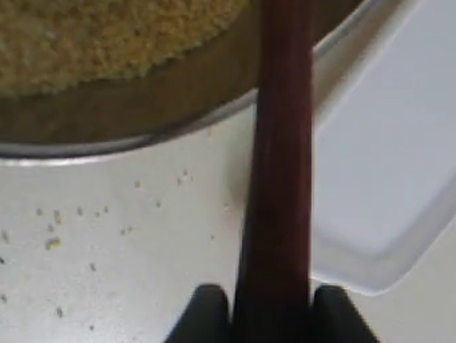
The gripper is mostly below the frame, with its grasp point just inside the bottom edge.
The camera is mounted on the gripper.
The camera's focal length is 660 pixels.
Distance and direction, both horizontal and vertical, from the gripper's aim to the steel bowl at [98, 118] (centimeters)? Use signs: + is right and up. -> (-2.8, +4.0)
